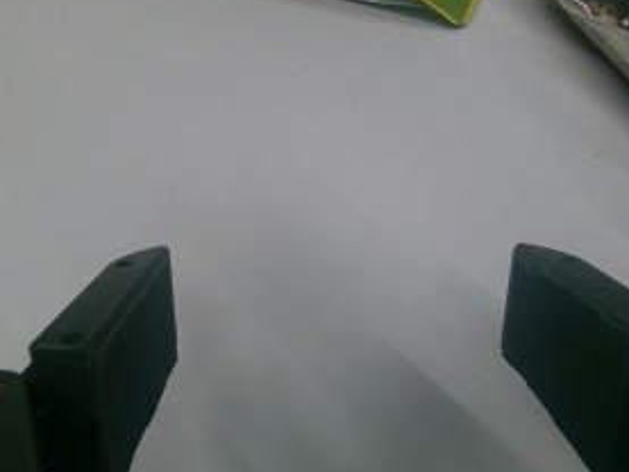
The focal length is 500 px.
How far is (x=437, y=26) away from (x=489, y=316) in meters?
0.14

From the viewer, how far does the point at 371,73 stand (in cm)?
18.9

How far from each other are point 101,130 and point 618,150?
17.7cm

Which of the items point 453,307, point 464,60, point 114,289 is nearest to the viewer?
point 114,289

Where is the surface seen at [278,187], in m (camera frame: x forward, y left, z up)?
(0.154, 0.011, 0.015)

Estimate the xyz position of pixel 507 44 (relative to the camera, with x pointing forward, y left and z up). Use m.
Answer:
(0.205, -0.079, 0.079)

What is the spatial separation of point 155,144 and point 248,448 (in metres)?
0.10

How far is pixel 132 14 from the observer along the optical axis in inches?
8.03

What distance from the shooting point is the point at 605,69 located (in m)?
0.20

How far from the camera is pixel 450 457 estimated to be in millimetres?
112

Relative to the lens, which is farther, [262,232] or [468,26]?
[468,26]

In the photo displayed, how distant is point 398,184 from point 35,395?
0.12m

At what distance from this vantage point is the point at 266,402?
0.12 metres

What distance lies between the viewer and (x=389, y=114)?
0.578 ft

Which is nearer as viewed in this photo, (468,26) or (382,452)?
(382,452)

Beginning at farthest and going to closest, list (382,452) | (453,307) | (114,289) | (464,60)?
(464,60)
(453,307)
(382,452)
(114,289)

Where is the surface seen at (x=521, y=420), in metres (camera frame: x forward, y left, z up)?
(0.117, -0.049, -0.044)

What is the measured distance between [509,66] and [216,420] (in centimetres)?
16.9

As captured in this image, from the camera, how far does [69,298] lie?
129 mm

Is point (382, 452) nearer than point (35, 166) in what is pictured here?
Yes

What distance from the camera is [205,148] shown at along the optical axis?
0.531 feet

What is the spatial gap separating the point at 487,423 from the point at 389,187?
74mm

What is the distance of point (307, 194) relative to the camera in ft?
0.50
